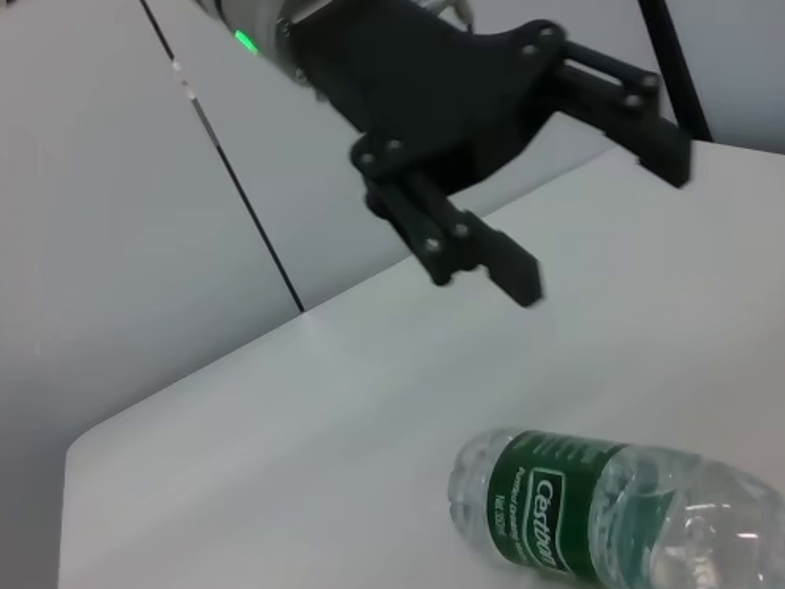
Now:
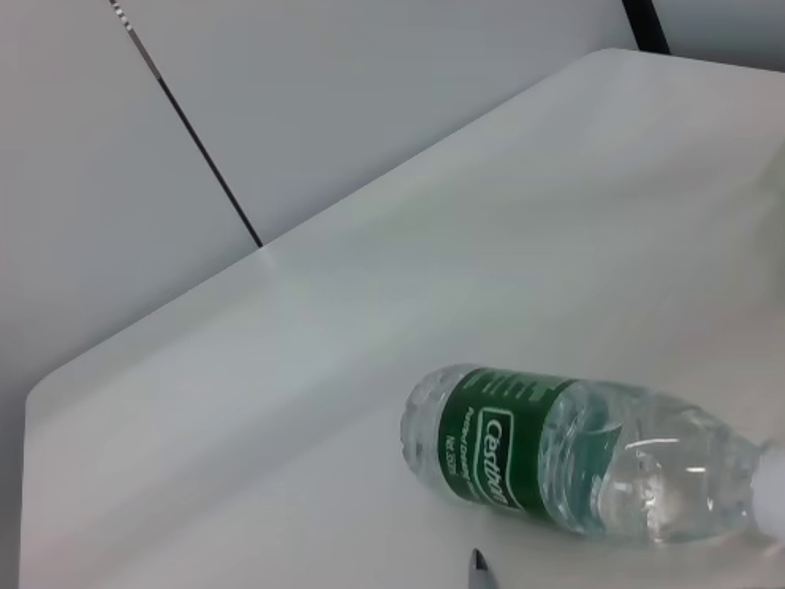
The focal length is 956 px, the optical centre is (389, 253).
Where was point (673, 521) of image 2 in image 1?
[724, 587]
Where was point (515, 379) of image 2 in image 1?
[566, 441]
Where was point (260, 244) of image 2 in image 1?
[302, 309]
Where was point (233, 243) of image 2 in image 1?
[274, 305]
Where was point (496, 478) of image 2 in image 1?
[545, 539]
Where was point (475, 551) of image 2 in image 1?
out of view
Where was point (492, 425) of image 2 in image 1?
[544, 485]
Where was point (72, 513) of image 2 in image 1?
[111, 564]
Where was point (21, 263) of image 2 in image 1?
[72, 317]
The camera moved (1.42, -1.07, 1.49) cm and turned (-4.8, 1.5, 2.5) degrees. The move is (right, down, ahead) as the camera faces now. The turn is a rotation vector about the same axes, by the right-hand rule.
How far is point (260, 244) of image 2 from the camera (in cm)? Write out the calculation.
Match in image 1: (302, 309)
Lens distortion: small
With the camera's turn undone = (302, 309) rotated by (4.8, -1.5, -2.5) degrees = (278, 233)
Shift in x = 278 − 260 = 18 px
Pixels from centre = 278 − 389 = -111 px
Depth = (focal length × move right − pixels from centre × move ahead) ÷ shift = (956 × 1.42 − (-111) × 1.49) ÷ 18 = (1357.52 − (-165.39)) ÷ 18 = 1522.91 ÷ 18 = 84.6 cm
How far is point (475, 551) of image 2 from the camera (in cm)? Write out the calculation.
Match in image 1: out of view, so can't triangulate
Depth ≈ 40.6 cm
